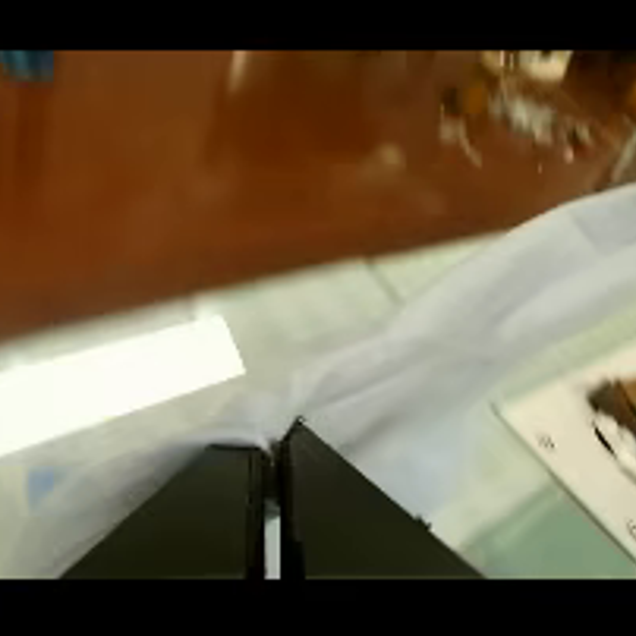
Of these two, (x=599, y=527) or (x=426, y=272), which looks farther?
(x=426, y=272)

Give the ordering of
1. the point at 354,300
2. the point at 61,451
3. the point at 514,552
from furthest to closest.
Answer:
1. the point at 354,300
2. the point at 514,552
3. the point at 61,451

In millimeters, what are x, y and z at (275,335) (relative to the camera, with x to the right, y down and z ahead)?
(-51, 21, 913)

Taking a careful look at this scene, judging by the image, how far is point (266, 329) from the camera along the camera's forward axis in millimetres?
915

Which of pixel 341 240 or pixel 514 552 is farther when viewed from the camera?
pixel 341 240

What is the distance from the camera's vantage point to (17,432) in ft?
2.23

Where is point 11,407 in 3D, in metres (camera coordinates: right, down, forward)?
(-0.287, 0.084, 0.693)

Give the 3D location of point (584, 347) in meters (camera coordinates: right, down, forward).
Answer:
(0.420, 0.048, 1.217)

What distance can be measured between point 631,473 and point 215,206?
0.67 meters

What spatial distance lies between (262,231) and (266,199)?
8.3 centimetres

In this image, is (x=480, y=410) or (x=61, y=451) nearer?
(x=61, y=451)

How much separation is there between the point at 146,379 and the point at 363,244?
0.48 metres

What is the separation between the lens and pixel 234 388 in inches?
32.44

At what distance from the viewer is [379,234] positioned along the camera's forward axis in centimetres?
119.0

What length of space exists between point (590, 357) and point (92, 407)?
801mm

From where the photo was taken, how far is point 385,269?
1.12 m

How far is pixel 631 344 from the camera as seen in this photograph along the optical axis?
4.227ft

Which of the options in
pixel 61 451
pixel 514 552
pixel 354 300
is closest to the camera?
pixel 61 451

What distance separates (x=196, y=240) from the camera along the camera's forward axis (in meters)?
0.99

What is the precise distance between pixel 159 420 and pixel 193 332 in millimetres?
137

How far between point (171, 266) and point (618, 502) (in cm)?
63.8

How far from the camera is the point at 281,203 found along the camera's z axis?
1.14 meters

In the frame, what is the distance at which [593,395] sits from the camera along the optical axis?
1132mm
